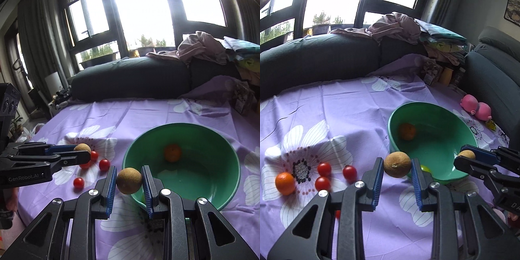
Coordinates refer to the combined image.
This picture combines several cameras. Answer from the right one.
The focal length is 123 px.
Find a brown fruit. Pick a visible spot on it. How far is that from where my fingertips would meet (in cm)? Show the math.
Where the fingertips would meet: pixel (398, 162), depth ~ 13.1 cm
Brown fruit: pixel (397, 164), depth ~ 10.8 cm
Ahead = object depth - fingertip depth = 10.8 - 13.1 = -2.3 cm
Right of the fingertips ~ -0.1 cm
Down from the fingertips ~ -0.4 cm
Distance = sqrt(ahead**2 + right**2 + down**2) = sqrt((-2.3)**2 + (-0.1)**2 + (-0.4)**2) = 2.3 cm
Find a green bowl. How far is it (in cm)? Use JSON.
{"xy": [438, 112], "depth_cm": 31.3}
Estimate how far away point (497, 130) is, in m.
0.54
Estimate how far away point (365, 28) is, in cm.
49.4
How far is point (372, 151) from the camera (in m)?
0.24
